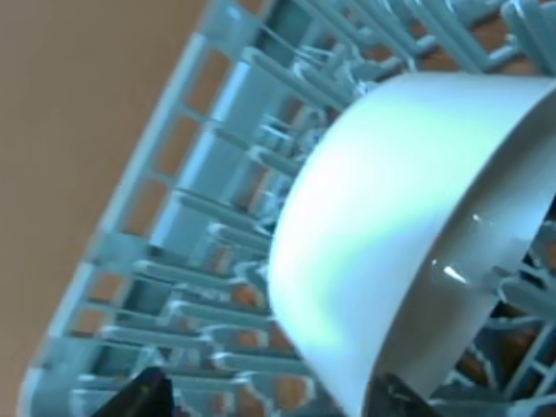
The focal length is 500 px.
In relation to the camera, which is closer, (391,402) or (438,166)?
(391,402)

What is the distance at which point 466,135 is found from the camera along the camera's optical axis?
11.5cm

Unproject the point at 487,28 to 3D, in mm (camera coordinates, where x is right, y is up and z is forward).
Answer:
(126, 108, 301)

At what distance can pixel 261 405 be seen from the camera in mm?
327

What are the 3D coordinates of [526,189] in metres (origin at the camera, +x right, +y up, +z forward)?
(0.092, 0.007, 0.185)

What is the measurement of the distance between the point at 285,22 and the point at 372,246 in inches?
12.25

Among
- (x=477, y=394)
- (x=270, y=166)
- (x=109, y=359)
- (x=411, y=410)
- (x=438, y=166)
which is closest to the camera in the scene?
(x=411, y=410)

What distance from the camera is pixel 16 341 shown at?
0.452m

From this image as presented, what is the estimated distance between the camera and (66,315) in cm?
37.9

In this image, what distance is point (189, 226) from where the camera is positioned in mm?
401

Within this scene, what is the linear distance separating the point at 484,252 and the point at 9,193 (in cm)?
37.3

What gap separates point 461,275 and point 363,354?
0.299 ft

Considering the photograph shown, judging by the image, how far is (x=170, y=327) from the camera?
1.317 feet

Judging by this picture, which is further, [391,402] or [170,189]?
[170,189]

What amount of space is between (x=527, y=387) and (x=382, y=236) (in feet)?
0.549

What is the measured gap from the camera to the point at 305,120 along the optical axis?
1.241 feet

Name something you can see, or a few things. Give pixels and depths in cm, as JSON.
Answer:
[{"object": "pale grey bowl", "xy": [423, 232], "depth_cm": 11.0}, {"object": "grey dish rack", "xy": [163, 293], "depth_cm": 40.8}]

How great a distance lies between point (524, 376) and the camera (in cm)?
23.1
